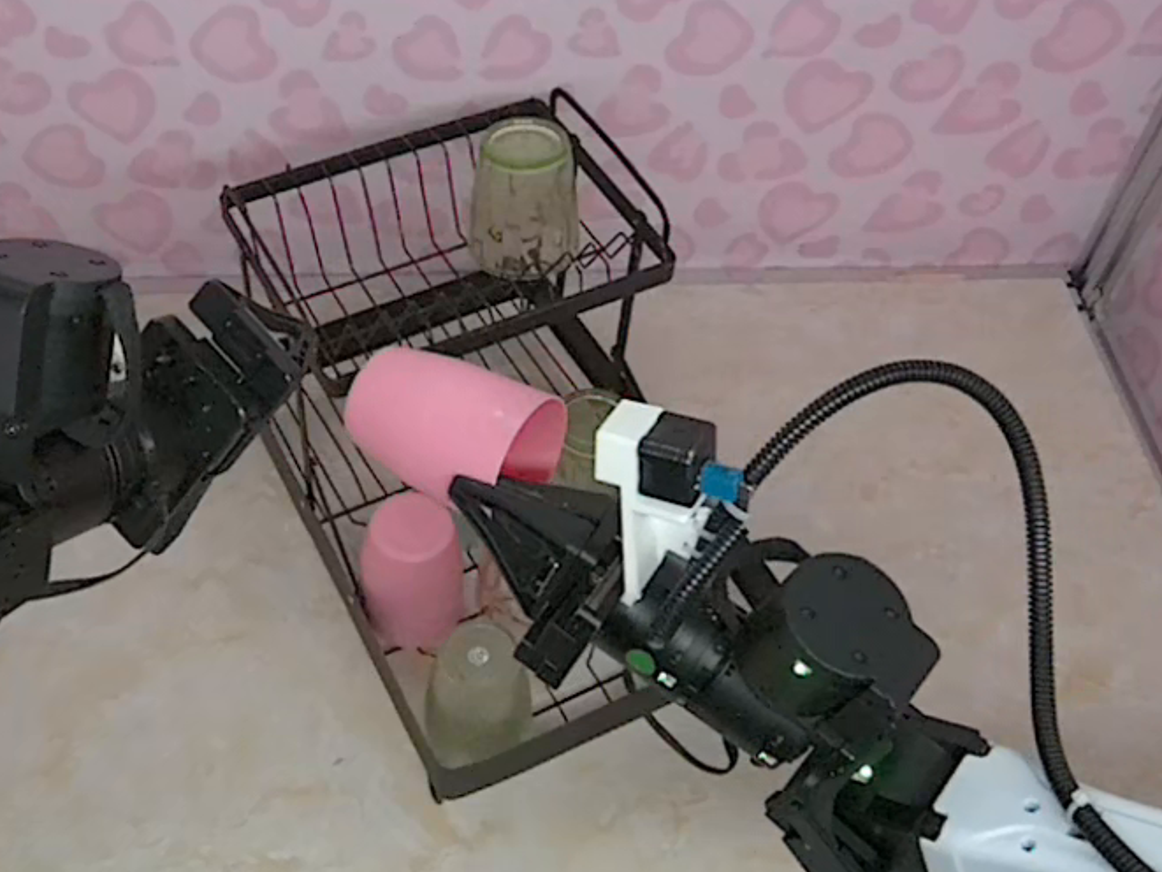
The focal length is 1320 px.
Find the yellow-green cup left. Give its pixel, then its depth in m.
(524, 169), 0.912 m
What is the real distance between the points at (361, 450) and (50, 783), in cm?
38.5
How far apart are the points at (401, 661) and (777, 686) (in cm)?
41.9
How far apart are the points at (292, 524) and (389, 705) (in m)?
0.177
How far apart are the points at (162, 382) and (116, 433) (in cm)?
5.3
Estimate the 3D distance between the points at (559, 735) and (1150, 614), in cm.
48.9
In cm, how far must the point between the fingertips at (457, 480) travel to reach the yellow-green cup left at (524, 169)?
31.7
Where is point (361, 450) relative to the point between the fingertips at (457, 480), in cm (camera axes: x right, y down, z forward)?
-5.1, -1.3, 5.4
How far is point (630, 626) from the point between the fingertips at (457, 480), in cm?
11.5
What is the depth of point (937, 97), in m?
1.117
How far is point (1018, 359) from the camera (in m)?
1.199
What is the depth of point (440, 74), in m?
1.094
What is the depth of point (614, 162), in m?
0.944
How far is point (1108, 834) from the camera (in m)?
0.523
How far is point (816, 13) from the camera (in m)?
1.062
